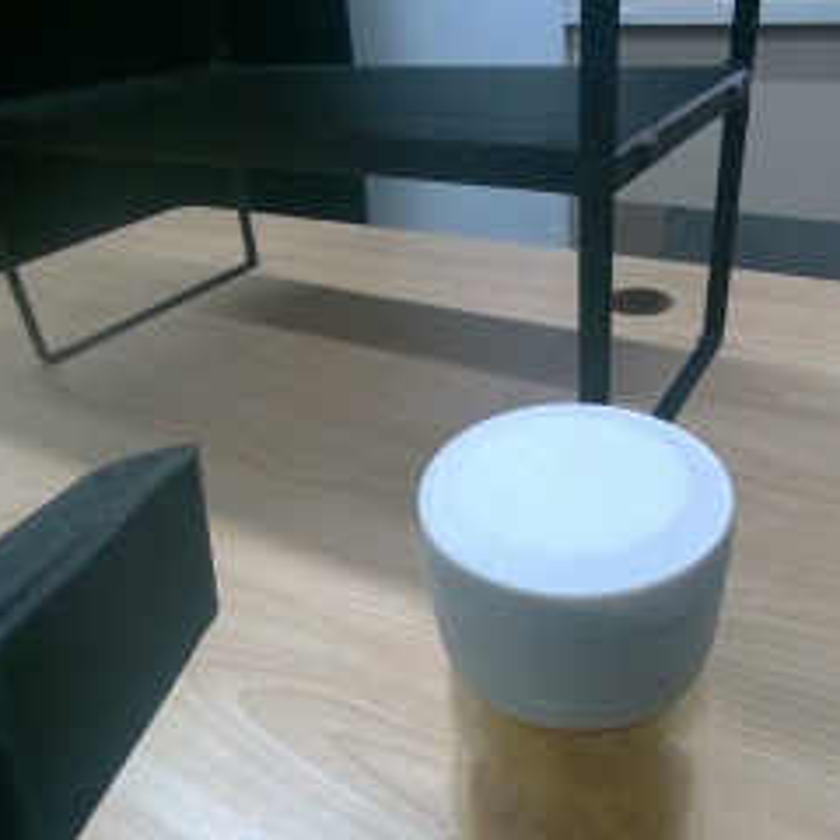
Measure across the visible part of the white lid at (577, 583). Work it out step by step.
Real size ≈ 6.4 cm
Endpoints: (577, 404), (577, 726)
Size in the image = 726 - 404 = 322 px
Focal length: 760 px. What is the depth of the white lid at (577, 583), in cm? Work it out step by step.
Distance from the camera = focal length * real size / size in the image = 760 * 6.4 / 322 = 15.1 cm
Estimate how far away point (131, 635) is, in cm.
7.6
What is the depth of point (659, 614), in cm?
12.4
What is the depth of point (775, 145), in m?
1.595
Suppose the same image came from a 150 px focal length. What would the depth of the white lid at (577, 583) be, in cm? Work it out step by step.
Distance from the camera = focal length * real size / size in the image = 150 * 6.4 / 322 = 3.0 cm
